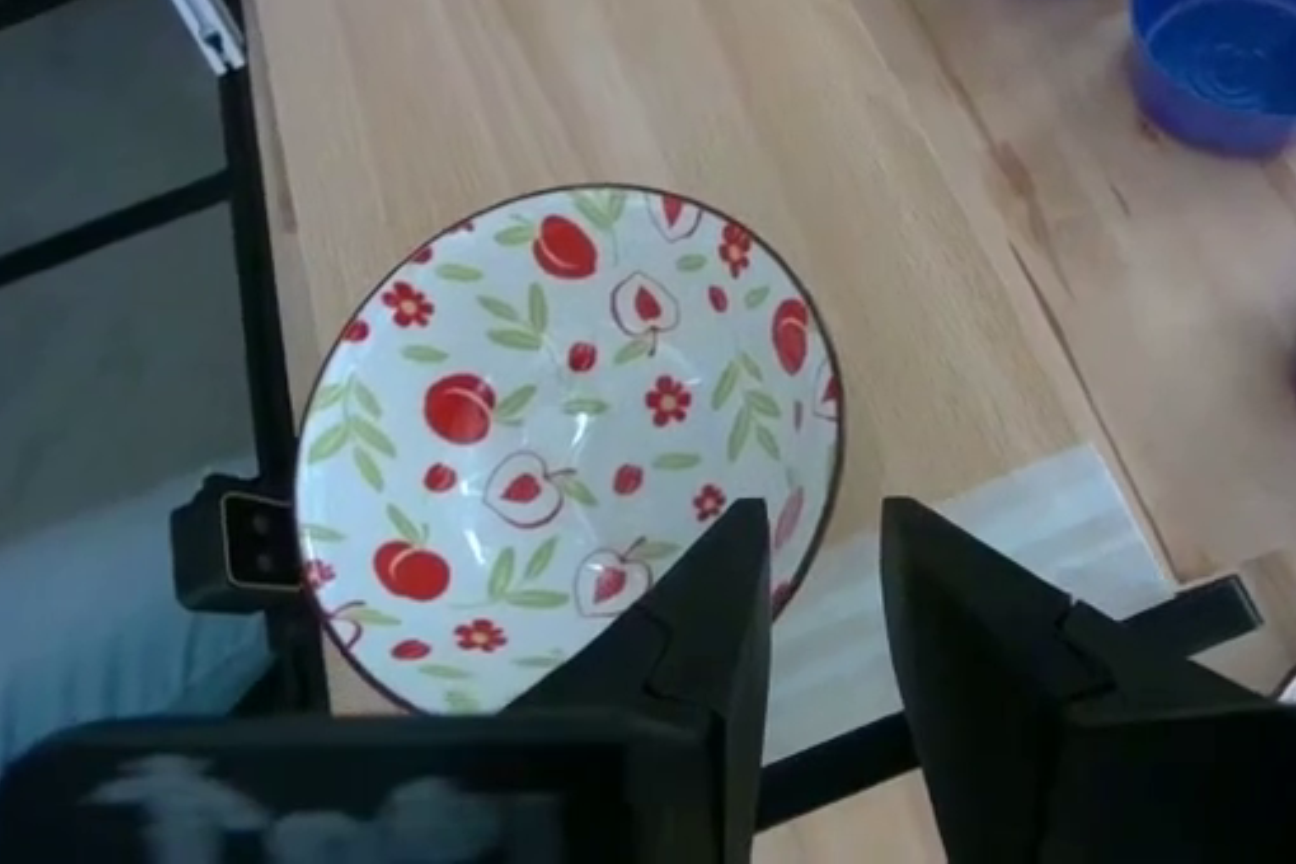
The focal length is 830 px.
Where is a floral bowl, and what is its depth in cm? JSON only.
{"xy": [578, 390], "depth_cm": 22.0}
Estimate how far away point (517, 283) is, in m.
0.20
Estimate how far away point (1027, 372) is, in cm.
21.7
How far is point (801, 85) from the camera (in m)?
0.26
